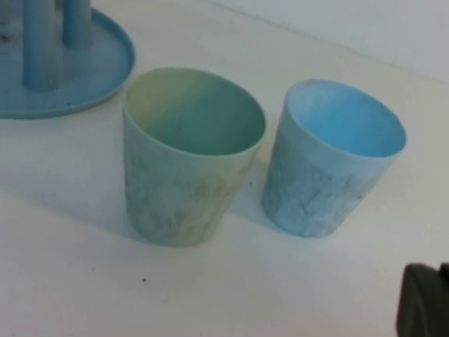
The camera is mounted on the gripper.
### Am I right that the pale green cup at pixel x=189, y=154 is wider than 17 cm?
No

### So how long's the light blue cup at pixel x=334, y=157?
Approximately 10.4 cm

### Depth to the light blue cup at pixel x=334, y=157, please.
Approximately 26.1 cm

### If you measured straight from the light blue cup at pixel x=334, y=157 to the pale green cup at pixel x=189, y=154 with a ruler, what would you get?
Approximately 8.5 cm

